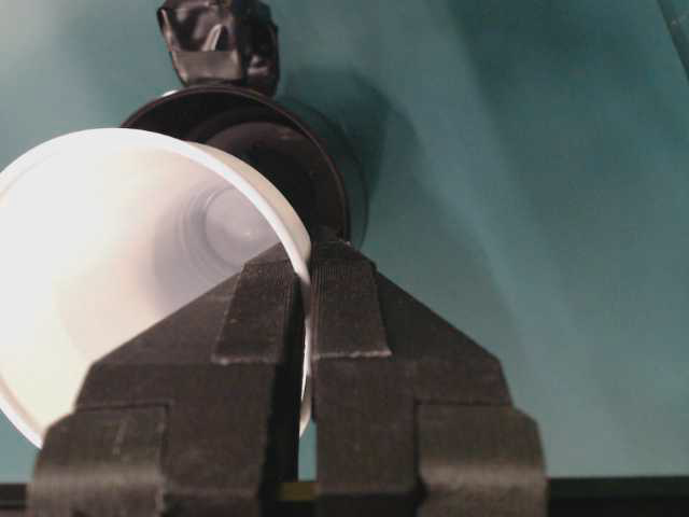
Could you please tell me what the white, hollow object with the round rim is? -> It is a cup.
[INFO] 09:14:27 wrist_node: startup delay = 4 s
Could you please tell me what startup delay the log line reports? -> The reported startup delay is 4 s.
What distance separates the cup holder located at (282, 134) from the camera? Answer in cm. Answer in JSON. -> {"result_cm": 22.2}
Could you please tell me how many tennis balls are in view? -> There are no tennis balls in view.
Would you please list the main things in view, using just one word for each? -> Cup, gripper, cylinder, surface
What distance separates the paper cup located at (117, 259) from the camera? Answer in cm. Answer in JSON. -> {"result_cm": 17.4}
